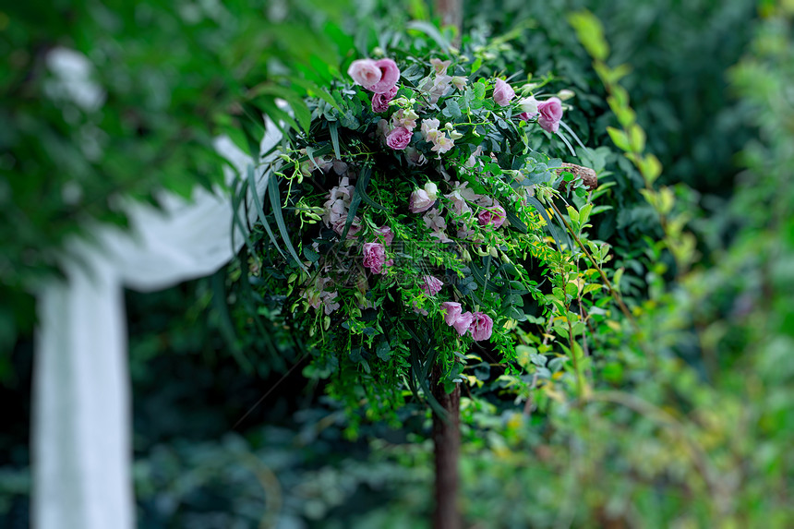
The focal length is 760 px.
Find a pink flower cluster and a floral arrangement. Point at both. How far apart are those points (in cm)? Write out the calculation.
Pink flower cluster: at (341, 210), depth ~ 125.7 cm
Floral arrangement: at (417, 222), depth ~ 127.4 cm
Difference across the image ~ 12.9 cm
Depth difference = 127.4 - 125.7 = 1.7 cm
Total distance = sqrt(difference across the image**2 + depth difference**2) = sqrt(12.9**2 + 1.7**2) = 13.0 cm
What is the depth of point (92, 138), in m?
0.857
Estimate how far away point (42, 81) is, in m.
0.829
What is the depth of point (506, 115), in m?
1.324
